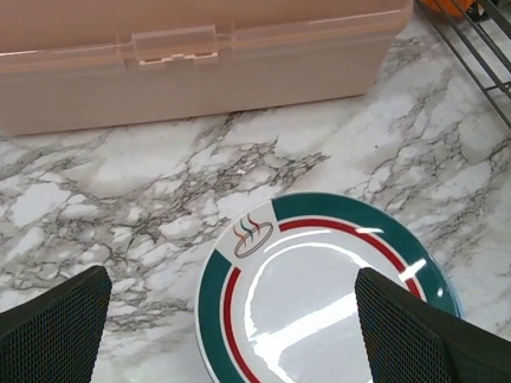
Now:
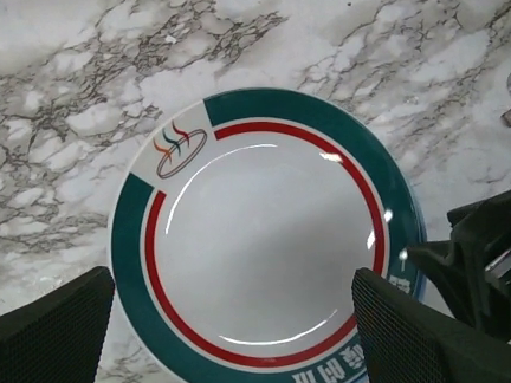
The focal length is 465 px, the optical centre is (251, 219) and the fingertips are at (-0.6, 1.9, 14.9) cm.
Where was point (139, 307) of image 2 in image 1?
[219, 360]
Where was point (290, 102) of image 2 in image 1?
[337, 203]
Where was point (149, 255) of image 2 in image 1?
[226, 318]
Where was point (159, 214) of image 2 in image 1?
[234, 286]
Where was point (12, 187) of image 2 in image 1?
[111, 277]
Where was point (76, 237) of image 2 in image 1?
[159, 318]
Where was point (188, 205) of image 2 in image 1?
[257, 279]
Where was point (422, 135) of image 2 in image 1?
[447, 238]
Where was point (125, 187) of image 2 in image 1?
[211, 261]
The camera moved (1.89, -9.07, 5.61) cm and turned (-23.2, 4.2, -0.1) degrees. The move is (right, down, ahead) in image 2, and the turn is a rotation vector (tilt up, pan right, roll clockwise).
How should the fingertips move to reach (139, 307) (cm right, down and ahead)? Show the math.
In image 1: (219, 360)
Lens distortion: small
Corrected for the turn = (219, 360) rotated by (23.2, -4.2, 0.1) degrees = (186, 168)
Shift in y = 168 - 307 = -139 px
Pixels from centre = 168 - 219 = -51 px
Depth = (focal length * move down - pixels from centre * move ahead) / shift = (465 * (-9.07) - (-51) * 5.61) / (-139) = (-4217.55 - (-286.11)) / (-139) = -3931.44 / (-139) = 28.3 cm
Right of the camera = (x - centre x) * depth / focal length = (139 - 251) * 28.3 / 465 = -6.8 cm
Down from the camera = (y - centre y) * depth / focal length = (307 - 219) * 28.3 / 465 = 5.4 cm
Offset = (right, down, depth) - fingertips = (-6.8, 5.4, 28.3) - (-0.6, 1.9, 14.9) = (-6.2, 3.5, 13.4) cm
Between the fingers? no
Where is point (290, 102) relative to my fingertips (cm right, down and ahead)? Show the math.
In image 1: (337, 203)
Lens distortion: small
Corrected for the turn = (337, 203) rotated by (23.2, -4.2, 0.1) degrees = (309, 2)
Shift in y = 2 - 102 = -100 px
Pixels from centre = 2 - 219 = -217 px
Depth = (focal length * move down - pixels from centre * move ahead) / shift = (465 * (-9.07) - (-217) * 5.61) / (-100) = (-4217.55 - (-1217.37)) / (-100) = -3000.18 / (-100) = 30.0 cm
Right of the camera = (x - centre x) * depth / focal length = (290 - 251) * 30.0 / 465 = 2.5 cm
Down from the camera = (y - centre y) * depth / focal length = (102 - 219) * 30.0 / 465 = -7.5 cm
Offset = (right, down, depth) - fingertips = (2.5, -7.5, 30.0) - (-0.6, 1.9, 14.9) = (3.1, -9.4, 15.1) cm
Between the fingers? no
